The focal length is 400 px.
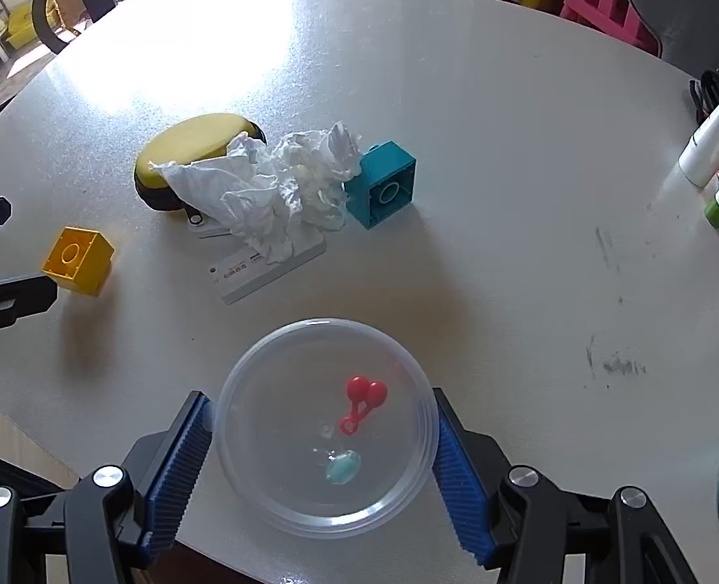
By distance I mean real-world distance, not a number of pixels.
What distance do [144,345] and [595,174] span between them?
0.940 ft

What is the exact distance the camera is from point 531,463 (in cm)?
15.1

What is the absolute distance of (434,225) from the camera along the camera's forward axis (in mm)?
205

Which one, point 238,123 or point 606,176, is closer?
point 238,123

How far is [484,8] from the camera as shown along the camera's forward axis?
1.102 feet

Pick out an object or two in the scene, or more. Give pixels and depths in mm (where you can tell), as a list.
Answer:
- round yellow zip pouch [189,144]: 192 mm
- upturned yellow toy brick [78,261]: 179 mm
- teal toy brick [382,193]: 189 mm
- clear round plastic container [281,398]
- flat white box [261,268]: 186 mm

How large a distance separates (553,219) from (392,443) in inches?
6.53

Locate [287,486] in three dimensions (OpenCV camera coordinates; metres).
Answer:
(-0.018, 0.053, 0.099)

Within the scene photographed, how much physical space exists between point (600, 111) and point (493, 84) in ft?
0.30

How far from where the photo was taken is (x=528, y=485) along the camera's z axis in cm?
7.1

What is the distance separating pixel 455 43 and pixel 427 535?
35.4cm

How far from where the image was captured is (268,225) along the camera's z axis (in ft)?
0.54

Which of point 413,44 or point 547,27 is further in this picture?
point 547,27

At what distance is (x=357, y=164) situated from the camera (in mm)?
159

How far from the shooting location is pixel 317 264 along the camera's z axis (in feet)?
0.64

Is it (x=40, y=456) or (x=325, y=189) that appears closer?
(x=325, y=189)

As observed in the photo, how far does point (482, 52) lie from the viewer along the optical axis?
28.9 centimetres

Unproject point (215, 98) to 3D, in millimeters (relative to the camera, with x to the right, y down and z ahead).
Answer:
(-106, -149, 267)
